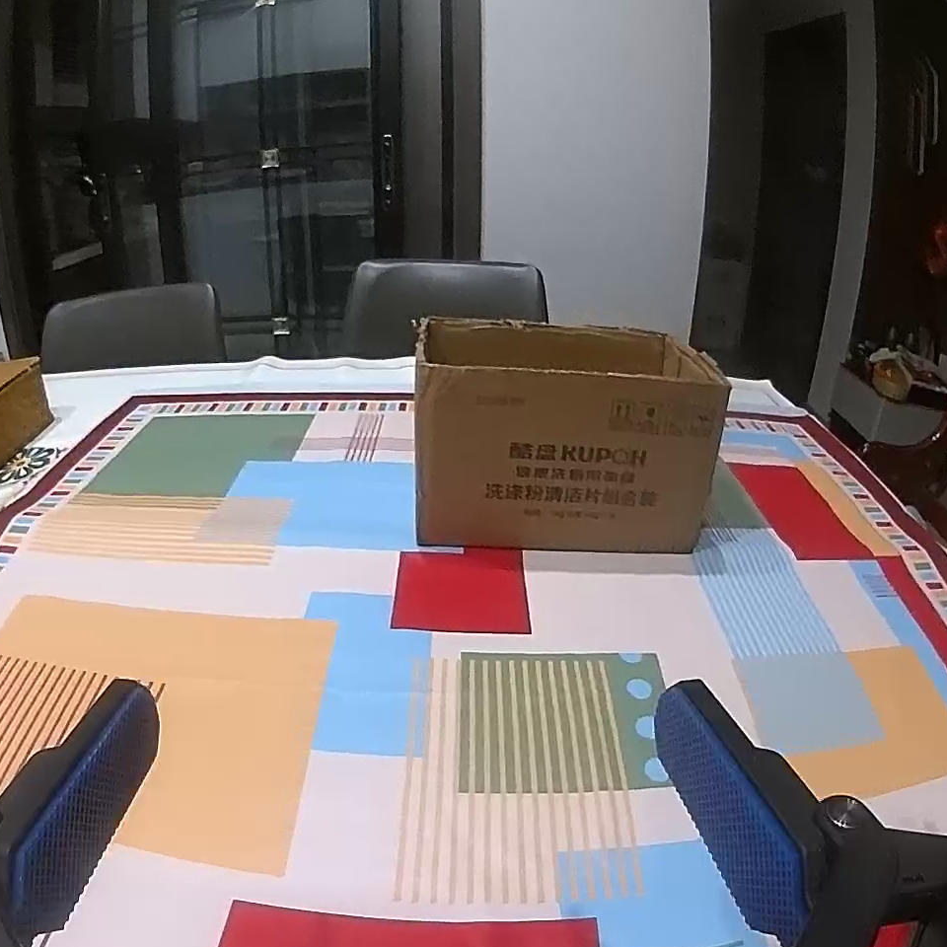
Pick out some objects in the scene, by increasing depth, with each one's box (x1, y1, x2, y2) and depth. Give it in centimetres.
- cardboard box: [415, 319, 729, 552]; 42.3 cm
- black chair: [41, 282, 226, 374]; 96.8 cm
- black chair: [344, 259, 548, 358]; 109.4 cm

